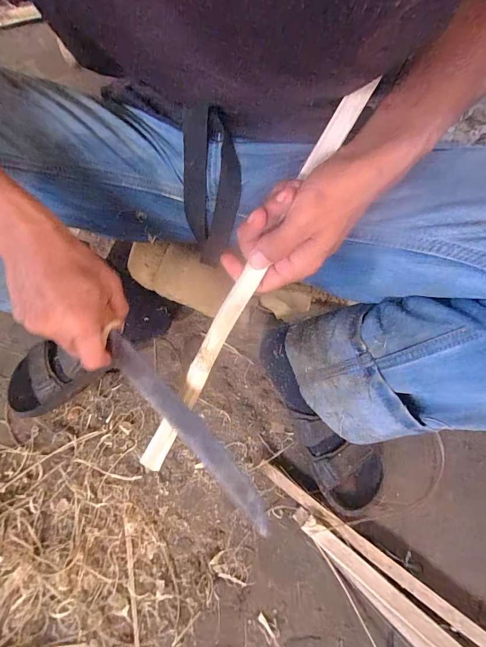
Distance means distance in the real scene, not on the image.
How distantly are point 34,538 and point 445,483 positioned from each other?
1.916 ft

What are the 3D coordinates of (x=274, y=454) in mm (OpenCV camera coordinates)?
(47, 198, 505)

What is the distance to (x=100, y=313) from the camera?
0.903ft

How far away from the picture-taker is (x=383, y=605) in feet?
1.39

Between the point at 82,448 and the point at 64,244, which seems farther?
the point at 82,448

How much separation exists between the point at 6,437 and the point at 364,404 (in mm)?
535

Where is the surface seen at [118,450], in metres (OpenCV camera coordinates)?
(-0.189, 0.194, 0.501)

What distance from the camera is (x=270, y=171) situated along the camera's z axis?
332mm

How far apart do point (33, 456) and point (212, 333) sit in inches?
16.24

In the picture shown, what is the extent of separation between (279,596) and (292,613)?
2.3 centimetres

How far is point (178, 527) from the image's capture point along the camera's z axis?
464 millimetres

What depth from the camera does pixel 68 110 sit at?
335 mm

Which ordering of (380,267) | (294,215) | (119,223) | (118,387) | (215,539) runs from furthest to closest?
1. (118,387)
2. (215,539)
3. (119,223)
4. (380,267)
5. (294,215)

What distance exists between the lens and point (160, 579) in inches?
17.17

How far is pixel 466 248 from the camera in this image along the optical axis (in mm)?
234

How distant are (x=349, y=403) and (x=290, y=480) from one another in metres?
0.18

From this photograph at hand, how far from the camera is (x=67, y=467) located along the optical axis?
1.602 feet

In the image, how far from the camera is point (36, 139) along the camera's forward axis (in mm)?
326

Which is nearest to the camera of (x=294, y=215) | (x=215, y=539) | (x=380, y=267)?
(x=294, y=215)

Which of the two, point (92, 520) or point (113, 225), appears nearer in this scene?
point (113, 225)

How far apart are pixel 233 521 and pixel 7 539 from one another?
0.31 m

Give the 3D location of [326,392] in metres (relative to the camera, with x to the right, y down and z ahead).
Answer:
(0.096, 0.081, 0.396)

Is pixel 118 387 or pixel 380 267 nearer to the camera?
pixel 380 267
